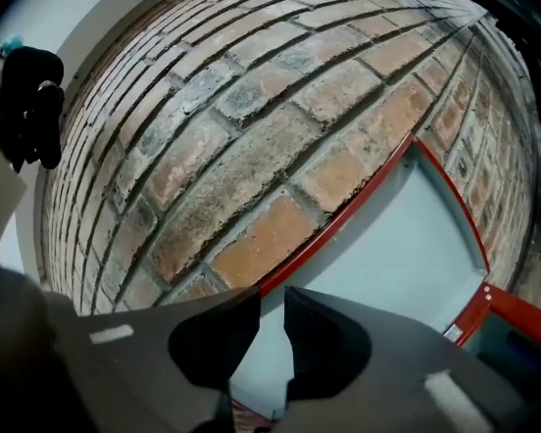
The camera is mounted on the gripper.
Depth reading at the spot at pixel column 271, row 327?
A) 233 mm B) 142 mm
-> B)
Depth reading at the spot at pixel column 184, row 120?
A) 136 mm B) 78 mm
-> A)
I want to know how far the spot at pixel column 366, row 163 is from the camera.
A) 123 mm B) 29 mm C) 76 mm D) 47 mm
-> A)
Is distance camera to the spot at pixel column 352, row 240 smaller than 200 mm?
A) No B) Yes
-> B)
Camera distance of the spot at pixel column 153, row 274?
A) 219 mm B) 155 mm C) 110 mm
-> B)
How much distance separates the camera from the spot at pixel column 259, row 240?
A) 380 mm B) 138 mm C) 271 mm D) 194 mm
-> B)
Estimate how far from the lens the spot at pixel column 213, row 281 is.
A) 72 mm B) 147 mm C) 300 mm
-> B)
